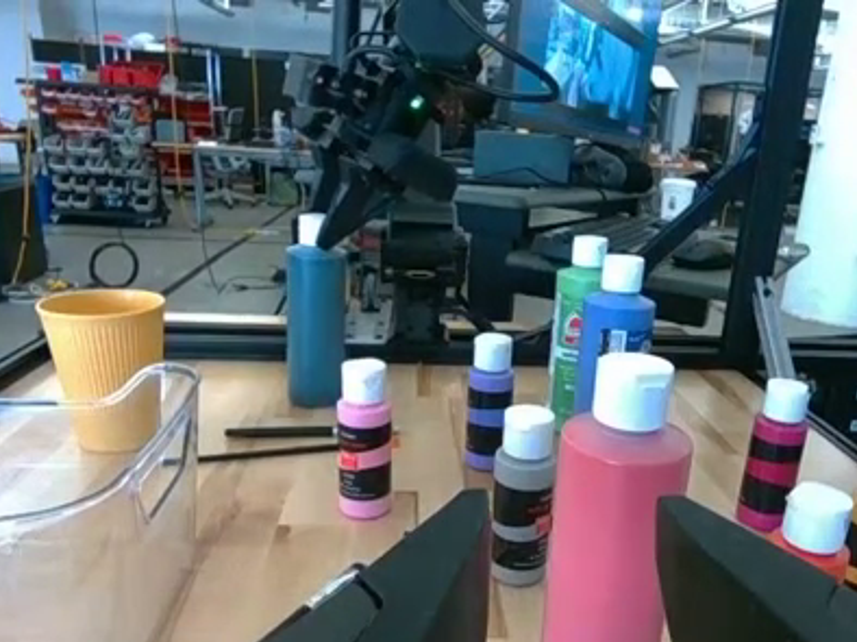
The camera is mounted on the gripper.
Which ways, and how much each, should the gripper shift so its fingertips land on the pink bottle located at [612, 569] (mm)? A rough figure will do. Reply in plain English.

28 mm right, 98 mm down and 135 mm forward in the hand's frame.

